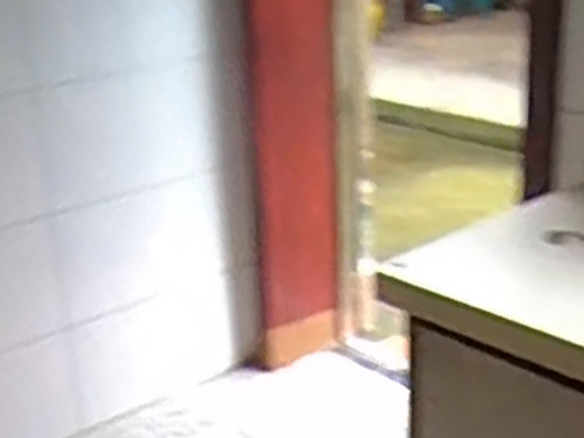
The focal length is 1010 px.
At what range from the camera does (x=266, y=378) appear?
2.849 m

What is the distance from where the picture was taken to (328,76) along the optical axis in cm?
292.1

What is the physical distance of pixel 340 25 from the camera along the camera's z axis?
2881 millimetres

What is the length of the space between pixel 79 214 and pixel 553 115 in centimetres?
110.1

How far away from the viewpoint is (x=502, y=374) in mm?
1569

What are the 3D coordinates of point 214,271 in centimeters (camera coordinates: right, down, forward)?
(-21.0, 14.2, 272.4)

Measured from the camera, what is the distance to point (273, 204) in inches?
113.35

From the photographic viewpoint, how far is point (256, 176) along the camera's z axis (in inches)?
109.20

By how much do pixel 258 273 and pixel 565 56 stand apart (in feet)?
3.958

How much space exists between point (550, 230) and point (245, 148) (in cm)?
117.7

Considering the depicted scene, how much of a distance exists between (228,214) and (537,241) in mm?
1175

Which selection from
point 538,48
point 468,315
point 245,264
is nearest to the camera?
point 468,315

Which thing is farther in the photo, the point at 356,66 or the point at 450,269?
the point at 356,66

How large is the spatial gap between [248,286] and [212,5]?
82.5cm

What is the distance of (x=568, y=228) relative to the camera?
162.3 cm

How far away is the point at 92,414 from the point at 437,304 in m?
1.394

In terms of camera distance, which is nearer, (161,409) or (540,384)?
(540,384)

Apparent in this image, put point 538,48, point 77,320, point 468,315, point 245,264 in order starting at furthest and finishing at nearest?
point 245,264 → point 77,320 → point 538,48 → point 468,315

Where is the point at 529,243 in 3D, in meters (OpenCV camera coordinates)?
(0.386, 0.040, 1.637)

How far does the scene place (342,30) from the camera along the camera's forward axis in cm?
287.6

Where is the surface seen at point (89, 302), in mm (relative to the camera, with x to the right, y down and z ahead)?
(-506, 209, 2531)

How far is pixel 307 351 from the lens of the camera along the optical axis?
290.9 centimetres

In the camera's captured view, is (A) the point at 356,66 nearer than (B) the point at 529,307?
No
